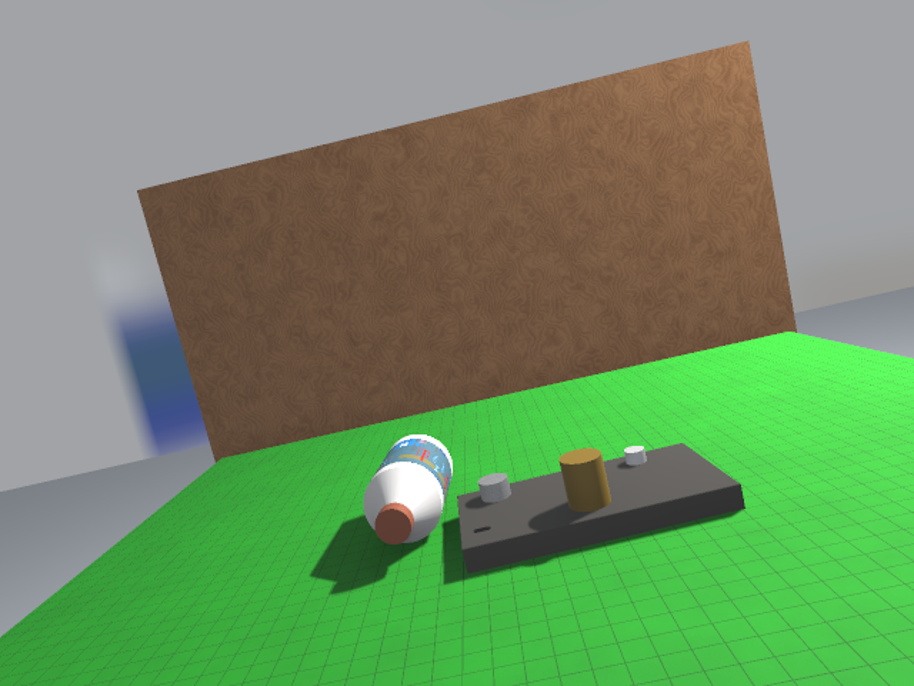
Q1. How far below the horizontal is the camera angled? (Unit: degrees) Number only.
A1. 7

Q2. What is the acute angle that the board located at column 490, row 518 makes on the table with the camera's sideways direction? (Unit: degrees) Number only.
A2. 2

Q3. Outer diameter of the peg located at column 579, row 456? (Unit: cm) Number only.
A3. 3.4

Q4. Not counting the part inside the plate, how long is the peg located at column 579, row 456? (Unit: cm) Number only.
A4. 3.9

